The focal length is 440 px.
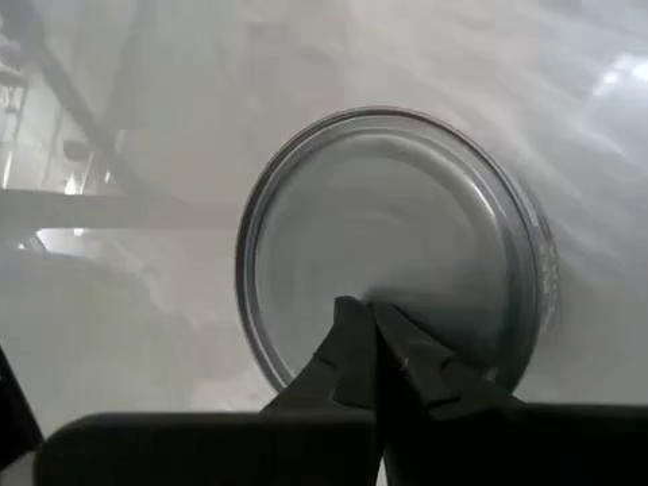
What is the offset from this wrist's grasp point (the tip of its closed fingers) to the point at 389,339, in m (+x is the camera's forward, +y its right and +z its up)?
(-0.026, 0.001, 0.001)

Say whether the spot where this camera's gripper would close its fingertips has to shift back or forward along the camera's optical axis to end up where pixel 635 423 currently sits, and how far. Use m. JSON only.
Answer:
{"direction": "back", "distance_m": 0.075}

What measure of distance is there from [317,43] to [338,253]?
0.064 metres

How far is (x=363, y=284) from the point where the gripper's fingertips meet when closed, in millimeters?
11

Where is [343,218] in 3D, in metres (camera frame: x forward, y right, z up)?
(0.120, 0.005, 0.007)

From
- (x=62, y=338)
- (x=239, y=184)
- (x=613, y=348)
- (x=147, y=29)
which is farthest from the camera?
(x=62, y=338)

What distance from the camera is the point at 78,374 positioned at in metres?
0.205

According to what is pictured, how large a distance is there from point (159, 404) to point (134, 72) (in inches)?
5.33

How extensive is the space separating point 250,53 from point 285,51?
1.5 centimetres

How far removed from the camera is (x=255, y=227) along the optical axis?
13.2 centimetres

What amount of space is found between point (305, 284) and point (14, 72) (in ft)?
0.717

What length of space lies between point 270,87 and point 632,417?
0.433 ft

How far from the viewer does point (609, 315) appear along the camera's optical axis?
0.309 ft

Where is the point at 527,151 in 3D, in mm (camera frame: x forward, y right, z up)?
(102, 48, 22)

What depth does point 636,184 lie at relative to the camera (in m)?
0.091

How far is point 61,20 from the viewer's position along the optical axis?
20.5 centimetres

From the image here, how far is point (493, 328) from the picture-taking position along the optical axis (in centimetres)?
10.1

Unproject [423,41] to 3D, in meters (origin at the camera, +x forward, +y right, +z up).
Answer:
(0.115, 0.026, 0.053)

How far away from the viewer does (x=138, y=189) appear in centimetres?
17.8

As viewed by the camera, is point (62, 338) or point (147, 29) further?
point (62, 338)

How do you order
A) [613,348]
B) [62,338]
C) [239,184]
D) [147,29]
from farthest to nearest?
[62,338] > [147,29] > [239,184] > [613,348]

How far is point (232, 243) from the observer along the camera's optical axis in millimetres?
153

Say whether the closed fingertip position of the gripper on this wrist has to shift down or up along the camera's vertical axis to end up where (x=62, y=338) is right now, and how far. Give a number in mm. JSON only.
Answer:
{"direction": "down", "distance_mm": 27}

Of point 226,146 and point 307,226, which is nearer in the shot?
point 307,226

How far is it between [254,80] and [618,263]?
0.384 ft

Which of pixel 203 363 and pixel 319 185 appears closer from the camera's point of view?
pixel 319 185

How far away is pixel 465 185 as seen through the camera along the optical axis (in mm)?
105
